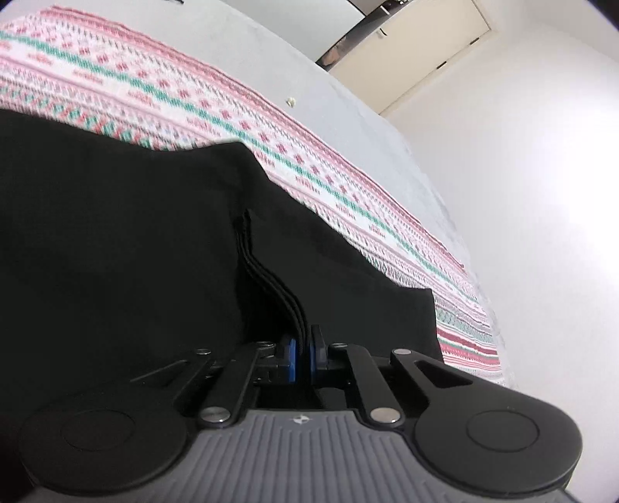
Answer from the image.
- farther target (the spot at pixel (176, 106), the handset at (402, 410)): No handset in this image.
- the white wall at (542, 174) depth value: 1.205 m.
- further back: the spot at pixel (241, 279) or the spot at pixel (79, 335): The spot at pixel (241, 279).
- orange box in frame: No.
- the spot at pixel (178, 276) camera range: 0.154 m.
